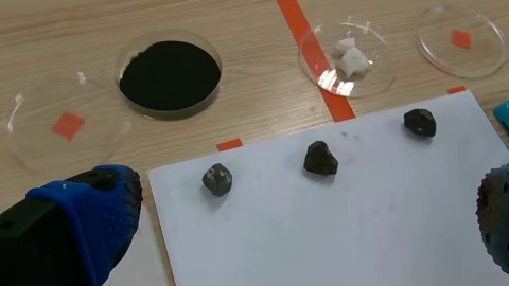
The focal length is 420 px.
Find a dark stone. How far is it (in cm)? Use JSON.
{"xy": [319, 160], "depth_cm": 31.9}
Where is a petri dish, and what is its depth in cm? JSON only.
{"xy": [460, 42], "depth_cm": 41.4}
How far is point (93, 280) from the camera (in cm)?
9.3
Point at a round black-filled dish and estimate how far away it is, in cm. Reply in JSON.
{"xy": [169, 77], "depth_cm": 35.3}
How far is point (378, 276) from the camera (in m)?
0.30
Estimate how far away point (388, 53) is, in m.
0.40
